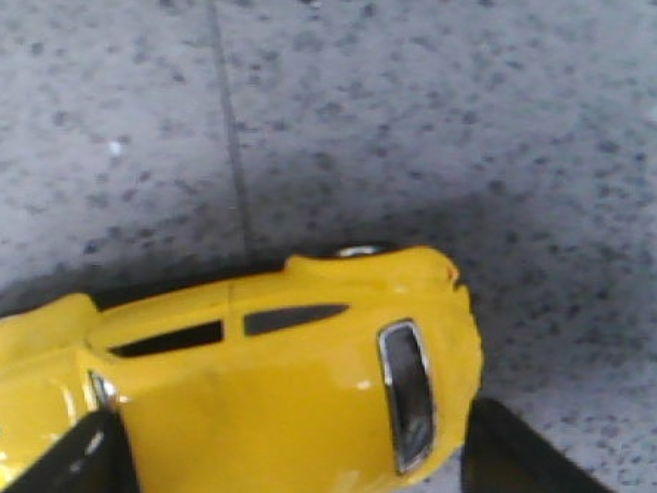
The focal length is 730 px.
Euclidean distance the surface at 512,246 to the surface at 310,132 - 5 centimetres.
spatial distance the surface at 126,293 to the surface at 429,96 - 7 centimetres.
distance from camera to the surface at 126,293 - 15 centimetres.
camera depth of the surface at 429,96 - 15 centimetres.
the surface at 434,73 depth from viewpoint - 15 centimetres.
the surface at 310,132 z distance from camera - 15 centimetres.
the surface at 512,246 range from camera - 16 centimetres.
